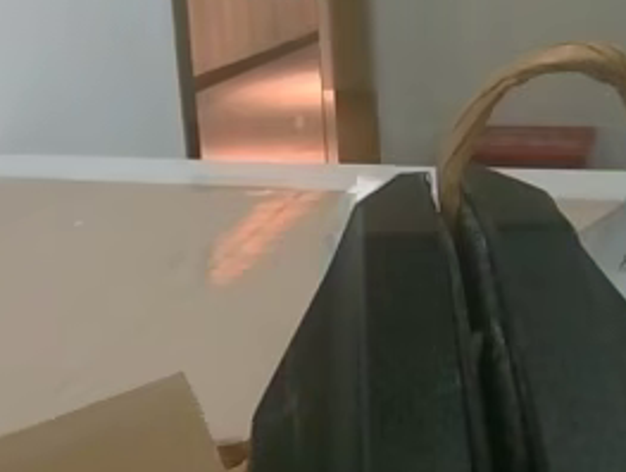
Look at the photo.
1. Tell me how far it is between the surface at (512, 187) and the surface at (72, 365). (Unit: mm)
Around 454 mm
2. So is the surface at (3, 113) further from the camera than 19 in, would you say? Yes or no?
Yes
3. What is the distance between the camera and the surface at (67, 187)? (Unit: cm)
Around 86.8 cm
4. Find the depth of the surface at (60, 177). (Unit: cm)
Around 89.5 cm
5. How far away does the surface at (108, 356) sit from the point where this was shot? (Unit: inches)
Around 20.4 in
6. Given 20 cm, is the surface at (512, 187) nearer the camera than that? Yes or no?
Yes
